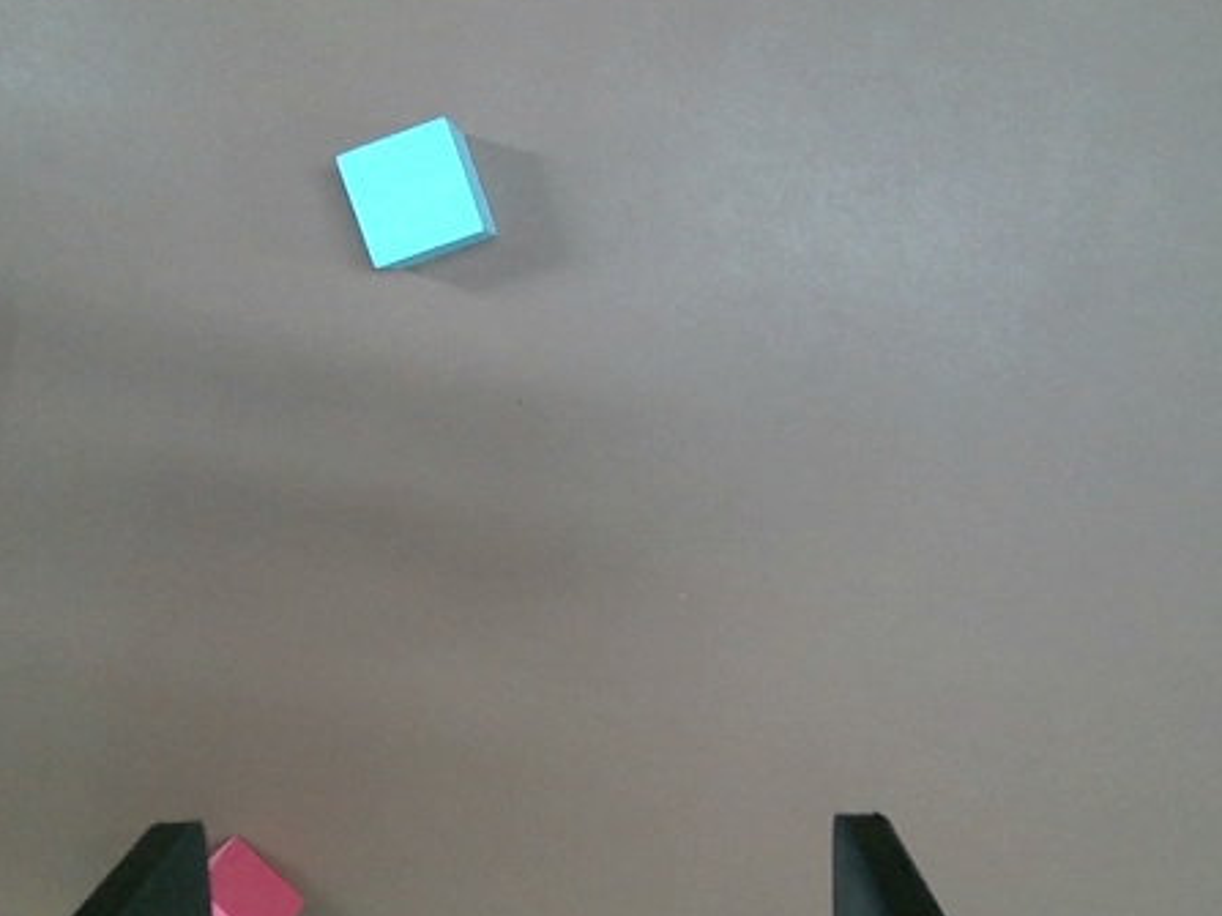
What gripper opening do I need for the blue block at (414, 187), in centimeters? 6.4 centimeters
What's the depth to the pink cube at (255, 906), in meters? 0.620 meters
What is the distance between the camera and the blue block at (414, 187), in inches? 20.6 inches
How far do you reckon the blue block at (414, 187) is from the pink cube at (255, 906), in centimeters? 42.6 centimeters
